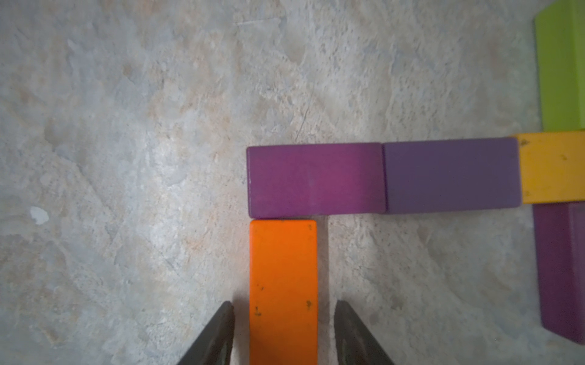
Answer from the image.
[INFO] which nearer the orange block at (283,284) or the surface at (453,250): orange block at (283,284)
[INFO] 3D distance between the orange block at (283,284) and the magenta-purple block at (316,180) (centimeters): 4
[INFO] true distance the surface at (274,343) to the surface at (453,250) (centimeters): 10
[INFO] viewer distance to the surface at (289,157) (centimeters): 9
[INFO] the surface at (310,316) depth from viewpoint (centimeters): 9
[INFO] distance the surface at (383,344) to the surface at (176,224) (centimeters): 12
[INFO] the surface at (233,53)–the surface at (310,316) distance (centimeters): 12
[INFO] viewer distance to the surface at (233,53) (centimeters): 11
